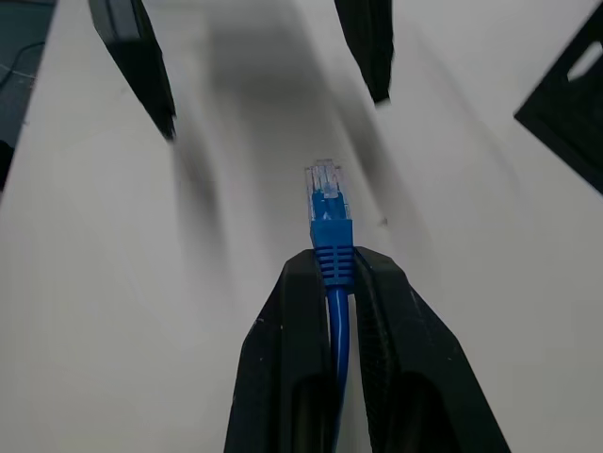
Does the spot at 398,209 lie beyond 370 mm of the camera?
No.
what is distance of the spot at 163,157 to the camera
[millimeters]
Somewhere near 177 mm.
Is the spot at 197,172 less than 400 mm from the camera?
Yes.
